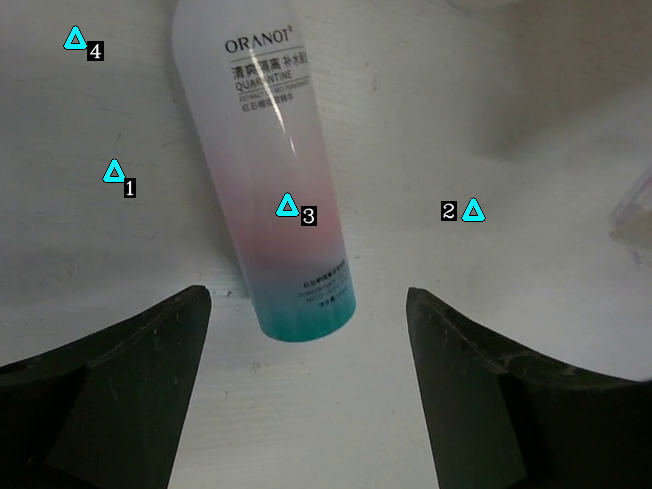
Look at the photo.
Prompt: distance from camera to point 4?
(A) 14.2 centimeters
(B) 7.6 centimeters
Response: A

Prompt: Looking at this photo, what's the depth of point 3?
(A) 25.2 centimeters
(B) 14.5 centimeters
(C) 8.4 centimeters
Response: B

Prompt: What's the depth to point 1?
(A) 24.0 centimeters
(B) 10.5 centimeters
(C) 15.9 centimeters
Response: C

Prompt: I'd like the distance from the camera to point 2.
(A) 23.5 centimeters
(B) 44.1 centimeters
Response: A

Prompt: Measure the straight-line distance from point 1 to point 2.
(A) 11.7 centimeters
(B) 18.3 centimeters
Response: B

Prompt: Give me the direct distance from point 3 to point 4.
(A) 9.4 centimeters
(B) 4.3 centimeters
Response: A

